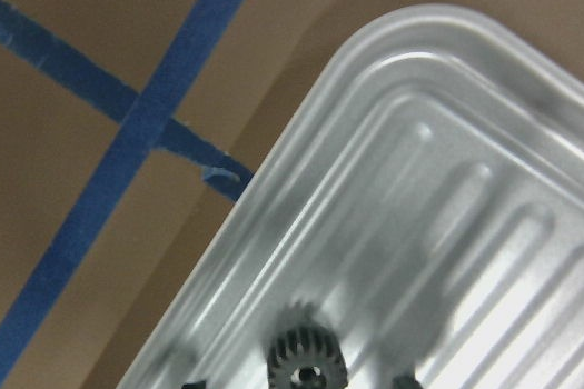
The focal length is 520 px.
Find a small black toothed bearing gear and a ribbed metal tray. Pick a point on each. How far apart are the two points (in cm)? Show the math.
Small black toothed bearing gear: at (306, 361), depth ≈ 14.1 cm
Ribbed metal tray: at (429, 202), depth ≈ 14.1 cm
Offset across the image ≈ 5.5 cm
Depth offset = 14.1 - 14.1 = 0.0 cm
Total distance = √(offset across the image² + depth offset²) = √(5.5² + 0.0²) = 5.5 cm
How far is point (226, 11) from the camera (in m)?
0.133
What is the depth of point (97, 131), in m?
0.140
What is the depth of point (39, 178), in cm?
14.3
